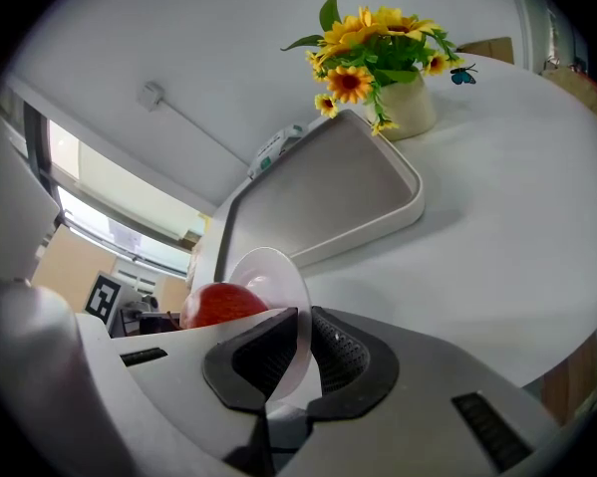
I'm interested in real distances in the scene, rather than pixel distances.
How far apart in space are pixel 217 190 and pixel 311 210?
62.5 cm

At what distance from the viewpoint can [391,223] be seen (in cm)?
12.2

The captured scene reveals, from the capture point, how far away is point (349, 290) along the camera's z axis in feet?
0.480

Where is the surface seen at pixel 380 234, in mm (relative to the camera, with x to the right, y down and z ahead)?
(79, -4, 135)

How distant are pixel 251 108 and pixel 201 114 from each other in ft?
0.599

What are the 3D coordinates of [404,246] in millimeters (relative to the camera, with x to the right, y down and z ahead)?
(101, 8, 126)

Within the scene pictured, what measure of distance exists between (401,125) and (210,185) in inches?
28.76

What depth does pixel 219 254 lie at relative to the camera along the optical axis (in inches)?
13.19

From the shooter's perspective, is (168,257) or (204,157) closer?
(204,157)

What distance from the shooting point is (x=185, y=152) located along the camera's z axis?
0.483 m

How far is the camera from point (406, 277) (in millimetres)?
116

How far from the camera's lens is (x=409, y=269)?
0.116 meters

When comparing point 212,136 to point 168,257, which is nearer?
point 212,136

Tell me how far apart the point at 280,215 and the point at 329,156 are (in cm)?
13.2

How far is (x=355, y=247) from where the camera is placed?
0.159 metres

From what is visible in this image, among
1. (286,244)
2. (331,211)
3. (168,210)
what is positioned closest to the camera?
(331,211)

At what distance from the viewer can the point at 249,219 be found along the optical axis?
335 millimetres

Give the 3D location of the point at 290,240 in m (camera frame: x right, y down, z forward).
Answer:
(-0.012, 0.003, 0.223)

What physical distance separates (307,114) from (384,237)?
545 mm

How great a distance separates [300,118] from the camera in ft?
1.503

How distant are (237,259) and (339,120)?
352mm

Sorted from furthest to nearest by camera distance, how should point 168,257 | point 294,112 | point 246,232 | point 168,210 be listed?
point 168,257
point 168,210
point 294,112
point 246,232

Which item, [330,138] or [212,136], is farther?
[212,136]
